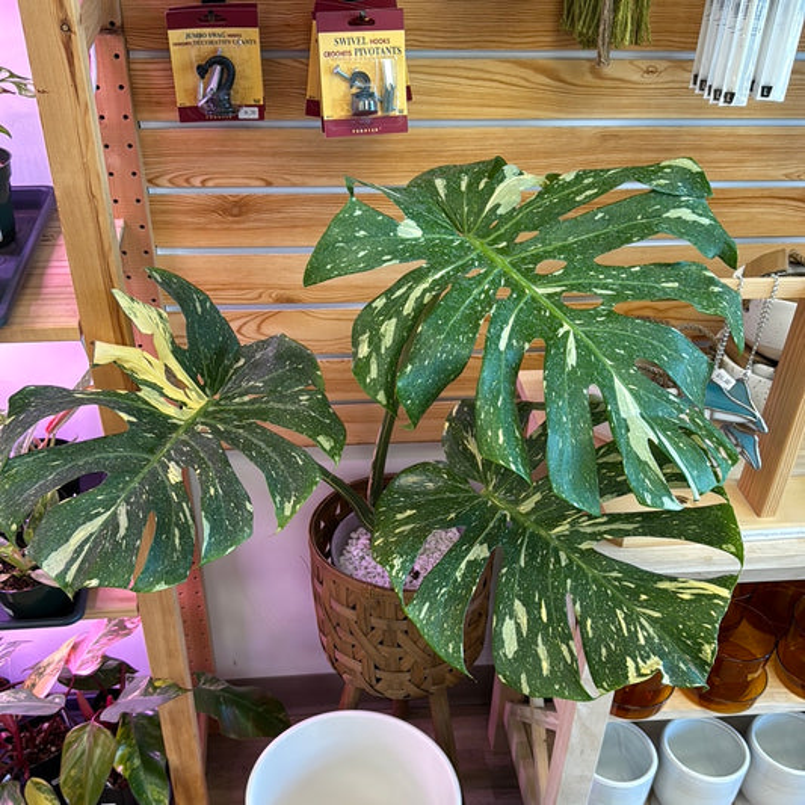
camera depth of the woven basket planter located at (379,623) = 1.97 metres.
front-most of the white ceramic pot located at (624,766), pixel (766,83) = Pixel (766,83).
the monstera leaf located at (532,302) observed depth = 1.63 metres.
